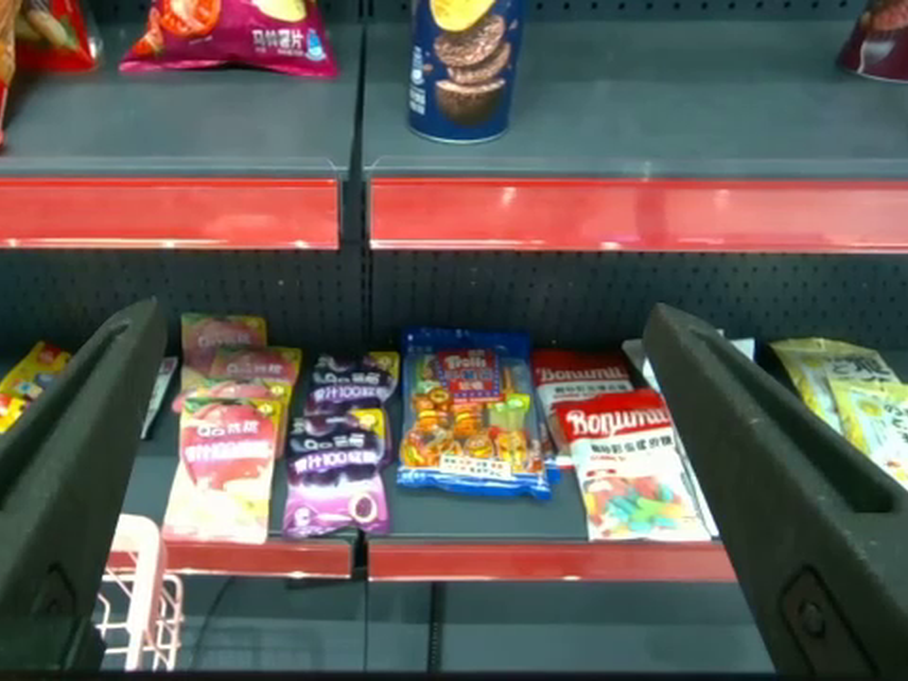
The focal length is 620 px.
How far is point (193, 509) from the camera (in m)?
0.642
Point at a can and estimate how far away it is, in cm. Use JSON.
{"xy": [466, 29], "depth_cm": 33.5}
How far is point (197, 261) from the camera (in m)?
0.740
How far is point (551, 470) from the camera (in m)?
0.677
